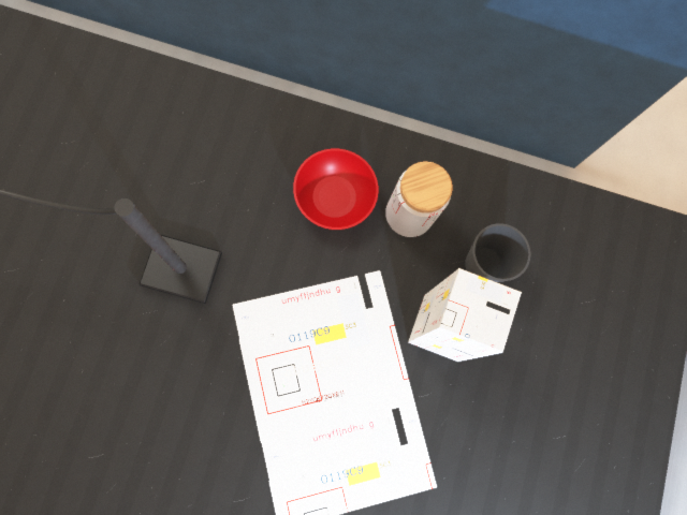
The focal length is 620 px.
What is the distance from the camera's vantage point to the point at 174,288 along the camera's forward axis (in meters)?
0.827

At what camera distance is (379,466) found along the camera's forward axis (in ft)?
2.660

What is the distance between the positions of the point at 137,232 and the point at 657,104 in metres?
1.545

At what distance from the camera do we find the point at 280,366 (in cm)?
82.9

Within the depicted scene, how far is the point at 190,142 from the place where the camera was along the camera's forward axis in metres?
0.888

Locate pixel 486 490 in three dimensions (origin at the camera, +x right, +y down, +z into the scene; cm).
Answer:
(18.9, 30.7, 81.4)

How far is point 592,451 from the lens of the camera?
835mm

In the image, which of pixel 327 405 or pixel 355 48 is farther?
pixel 355 48

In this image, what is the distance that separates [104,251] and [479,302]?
0.508 m

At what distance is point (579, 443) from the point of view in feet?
2.742

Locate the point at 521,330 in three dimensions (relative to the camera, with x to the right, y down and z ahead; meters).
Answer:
(0.248, 0.103, 0.863)

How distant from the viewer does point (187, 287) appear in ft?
2.718

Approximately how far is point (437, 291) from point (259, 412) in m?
0.283

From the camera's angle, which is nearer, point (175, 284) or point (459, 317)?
point (459, 317)

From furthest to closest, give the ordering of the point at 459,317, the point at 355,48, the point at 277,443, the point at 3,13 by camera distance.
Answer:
the point at 355,48 > the point at 3,13 > the point at 277,443 > the point at 459,317

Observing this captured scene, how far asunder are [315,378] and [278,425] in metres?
0.077

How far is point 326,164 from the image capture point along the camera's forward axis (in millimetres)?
878
